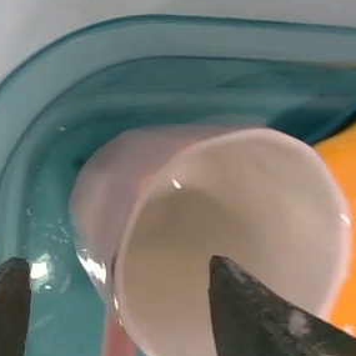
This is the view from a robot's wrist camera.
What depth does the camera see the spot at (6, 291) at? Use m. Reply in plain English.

Depth: 0.112 m.

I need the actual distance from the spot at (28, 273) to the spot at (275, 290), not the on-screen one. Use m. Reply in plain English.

Roughly 0.090 m in a straight line.

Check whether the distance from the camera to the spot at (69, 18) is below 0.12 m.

no

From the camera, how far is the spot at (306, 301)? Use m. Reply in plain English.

That's 0.185 m.

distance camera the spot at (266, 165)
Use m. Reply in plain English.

It's roughly 0.177 m from the lens.

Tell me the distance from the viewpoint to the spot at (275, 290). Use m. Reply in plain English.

Estimated at 0.189 m.

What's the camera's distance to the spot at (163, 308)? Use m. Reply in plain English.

0.173 m from the camera.

